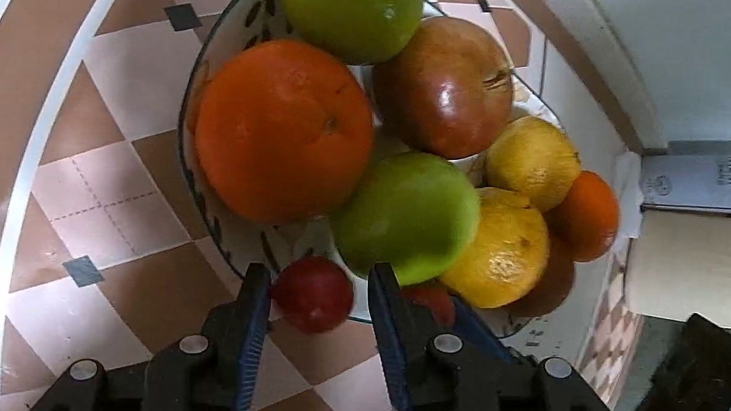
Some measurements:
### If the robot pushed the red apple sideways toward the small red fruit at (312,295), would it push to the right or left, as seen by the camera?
left

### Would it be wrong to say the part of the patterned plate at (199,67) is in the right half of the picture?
yes

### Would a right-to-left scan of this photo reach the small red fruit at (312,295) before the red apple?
no

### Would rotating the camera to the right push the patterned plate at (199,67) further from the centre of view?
yes

